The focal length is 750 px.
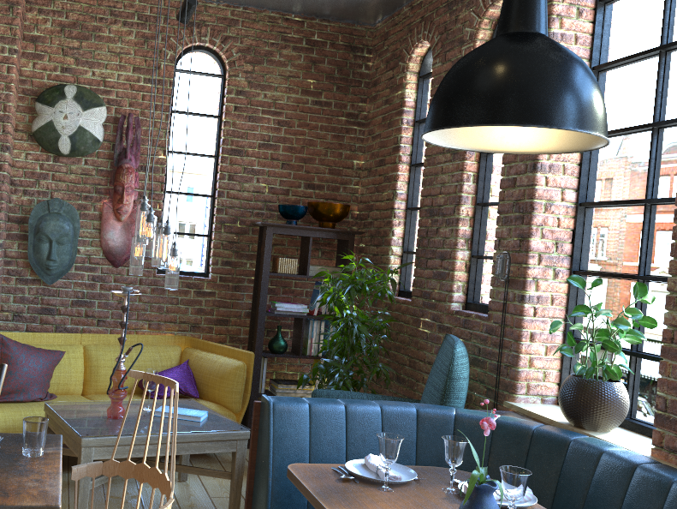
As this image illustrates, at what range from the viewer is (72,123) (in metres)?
5.19

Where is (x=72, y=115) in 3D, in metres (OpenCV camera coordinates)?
(-1.89, -1.00, 5.18)

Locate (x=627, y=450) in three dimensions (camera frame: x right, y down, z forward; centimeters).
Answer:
(111, 76, 312)

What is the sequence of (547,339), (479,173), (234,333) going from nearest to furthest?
(547,339), (479,173), (234,333)

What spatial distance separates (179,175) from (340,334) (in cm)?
184

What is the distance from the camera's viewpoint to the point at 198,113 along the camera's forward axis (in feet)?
18.8

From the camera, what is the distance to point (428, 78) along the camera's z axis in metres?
5.46

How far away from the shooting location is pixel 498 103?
2.11 meters

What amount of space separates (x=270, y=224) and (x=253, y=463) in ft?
7.84

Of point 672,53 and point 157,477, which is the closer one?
point 157,477

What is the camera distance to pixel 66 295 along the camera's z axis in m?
5.34

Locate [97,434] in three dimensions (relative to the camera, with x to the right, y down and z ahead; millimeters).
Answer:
(-1166, 877, 3558)

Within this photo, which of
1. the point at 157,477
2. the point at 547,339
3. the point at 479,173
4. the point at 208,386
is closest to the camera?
the point at 157,477

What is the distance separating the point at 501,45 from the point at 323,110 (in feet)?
12.7

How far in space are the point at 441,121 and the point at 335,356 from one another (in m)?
2.92

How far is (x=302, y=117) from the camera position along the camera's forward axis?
594cm

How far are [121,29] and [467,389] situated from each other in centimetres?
356

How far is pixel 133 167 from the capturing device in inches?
212

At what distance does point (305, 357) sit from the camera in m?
5.66

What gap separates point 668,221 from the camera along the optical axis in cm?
351

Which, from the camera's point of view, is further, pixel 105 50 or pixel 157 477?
pixel 105 50

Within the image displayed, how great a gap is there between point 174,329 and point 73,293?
81 centimetres

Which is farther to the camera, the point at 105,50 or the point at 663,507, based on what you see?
the point at 105,50
